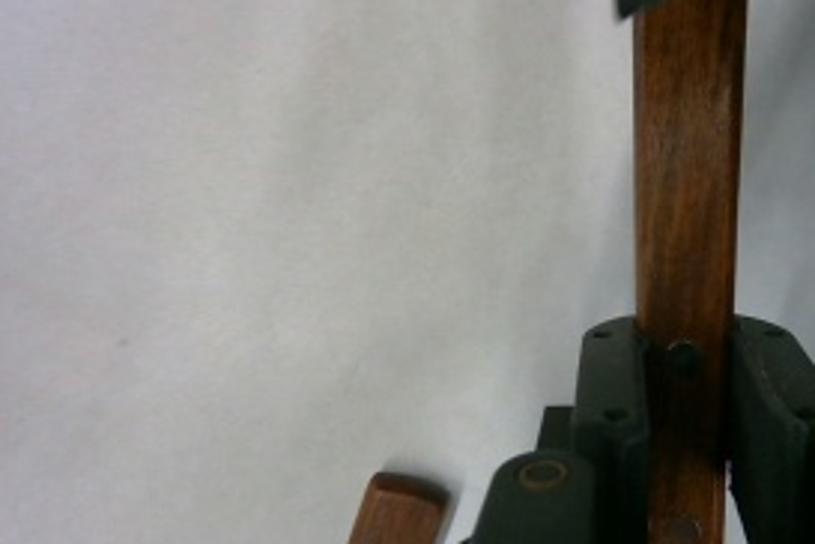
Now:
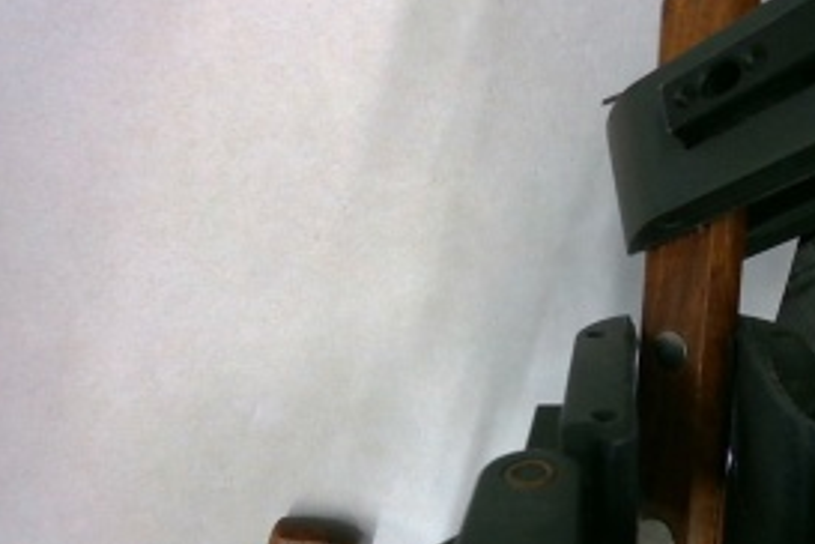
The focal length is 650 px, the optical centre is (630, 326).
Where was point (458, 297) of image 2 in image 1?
[553, 269]
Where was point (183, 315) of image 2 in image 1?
[301, 271]
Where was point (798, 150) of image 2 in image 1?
moved
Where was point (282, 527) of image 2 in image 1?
[377, 481]
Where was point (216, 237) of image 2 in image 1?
[336, 200]
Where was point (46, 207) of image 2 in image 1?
[191, 165]
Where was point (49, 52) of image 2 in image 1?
[207, 24]
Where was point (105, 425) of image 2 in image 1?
[224, 372]
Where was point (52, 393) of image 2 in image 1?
[181, 337]
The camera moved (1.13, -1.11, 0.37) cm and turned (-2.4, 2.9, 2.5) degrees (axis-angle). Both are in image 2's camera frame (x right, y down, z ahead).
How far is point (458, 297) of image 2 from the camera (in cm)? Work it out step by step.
In image 1: (553, 269)
Lens distortion: small
Corrected for the turn = (553, 269) rotated by (2.4, -2.9, -2.5) degrees = (516, 245)
Shift in x = 516 - 458 = 58 px
Pixels from centre = 516 - 630 = -114 px
Depth = (focal length * move right - pixels from centre * move ahead) / shift = (650 * 1.13 - (-114) * 0.37) / 58 = (734.5 - (-42.18)) / 58 = 776.68 / 58 = 13.4 cm
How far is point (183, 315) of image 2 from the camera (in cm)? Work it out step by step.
In image 1: (301, 271)
Lens distortion: small
Corrected for the turn = (301, 271) rotated by (2.4, -2.9, -2.5) degrees = (254, 257)
Shift in x = 254 - 183 = 71 px
Pixels from centre = 254 - 630 = -376 px
Depth = (focal length * move right - pixels from centre * move ahead) / shift = (650 * 1.13 - (-376) * 0.37) / 71 = (734.5 - (-139.12)) / 71 = 873.62 / 71 = 12.3 cm
